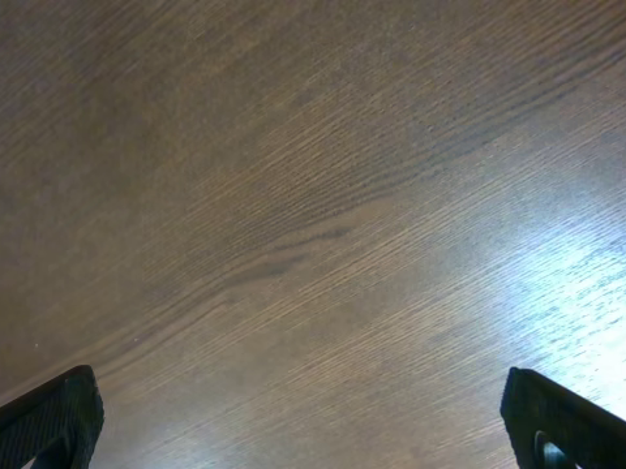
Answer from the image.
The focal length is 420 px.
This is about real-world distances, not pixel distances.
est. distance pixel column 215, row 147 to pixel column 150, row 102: 5.3 centimeters
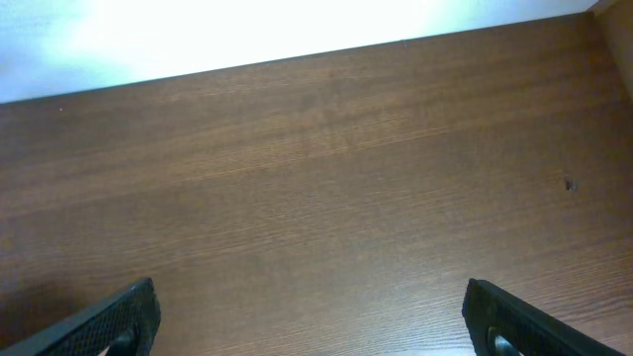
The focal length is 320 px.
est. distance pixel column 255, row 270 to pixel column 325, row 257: 8.6 centimeters
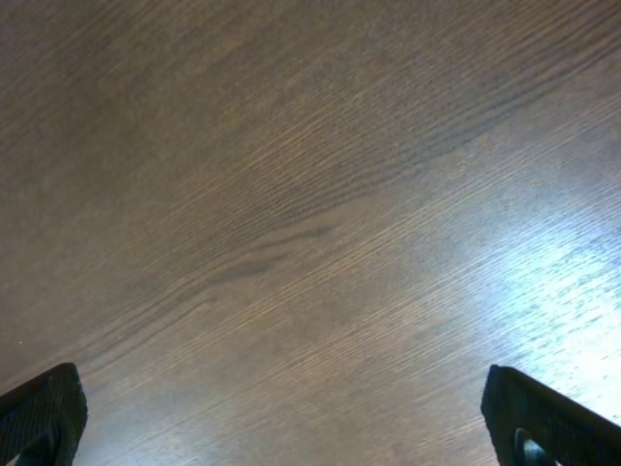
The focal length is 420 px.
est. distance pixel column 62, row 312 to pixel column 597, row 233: 38.6 centimeters
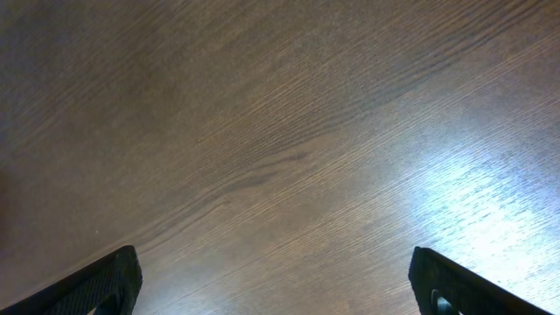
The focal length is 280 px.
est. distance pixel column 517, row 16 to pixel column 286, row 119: 22.4 centimeters
